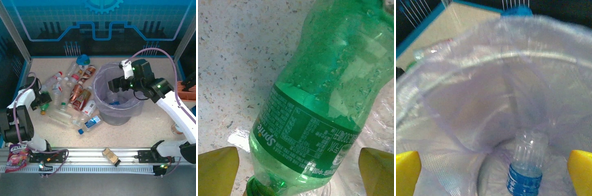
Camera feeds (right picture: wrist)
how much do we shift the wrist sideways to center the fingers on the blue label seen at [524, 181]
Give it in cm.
5.7 cm right.

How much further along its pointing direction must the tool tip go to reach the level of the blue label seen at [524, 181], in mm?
~121 mm.

